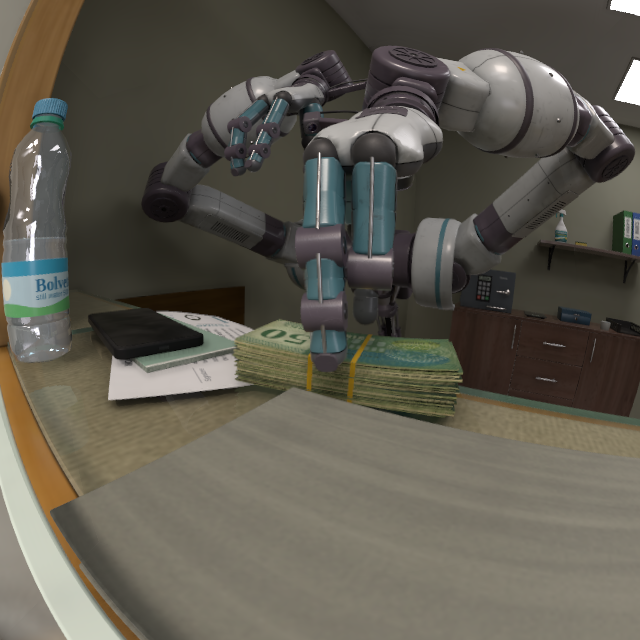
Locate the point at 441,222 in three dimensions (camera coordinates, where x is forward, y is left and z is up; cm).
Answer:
(73.1, -29.3, 23.5)

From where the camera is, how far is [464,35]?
1286mm

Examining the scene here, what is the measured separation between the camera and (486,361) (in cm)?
217.7

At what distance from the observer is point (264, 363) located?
0.202 metres

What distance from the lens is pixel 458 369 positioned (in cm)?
16.8

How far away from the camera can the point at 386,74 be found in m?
0.237

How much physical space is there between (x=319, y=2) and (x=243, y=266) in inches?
58.07

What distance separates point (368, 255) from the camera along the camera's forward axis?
0.155 meters

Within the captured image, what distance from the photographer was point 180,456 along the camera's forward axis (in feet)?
0.286

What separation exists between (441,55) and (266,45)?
1359 millimetres

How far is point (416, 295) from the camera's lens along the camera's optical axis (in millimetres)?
771

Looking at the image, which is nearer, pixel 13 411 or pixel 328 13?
pixel 13 411

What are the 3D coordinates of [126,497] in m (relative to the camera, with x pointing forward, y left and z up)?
(0.065, 0.050, -0.045)

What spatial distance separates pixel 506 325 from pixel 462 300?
38.5cm

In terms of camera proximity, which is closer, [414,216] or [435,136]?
[435,136]

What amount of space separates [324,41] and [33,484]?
6.153 feet

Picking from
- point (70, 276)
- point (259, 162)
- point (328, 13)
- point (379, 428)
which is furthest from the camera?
point (328, 13)

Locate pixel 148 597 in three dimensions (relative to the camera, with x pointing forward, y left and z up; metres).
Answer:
(0.039, 0.032, -0.052)

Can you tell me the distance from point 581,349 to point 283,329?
7.920 feet

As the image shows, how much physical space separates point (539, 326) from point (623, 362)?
2.431 ft

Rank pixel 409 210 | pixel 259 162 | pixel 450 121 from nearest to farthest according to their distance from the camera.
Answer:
pixel 450 121 → pixel 259 162 → pixel 409 210

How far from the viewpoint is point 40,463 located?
0.101 meters
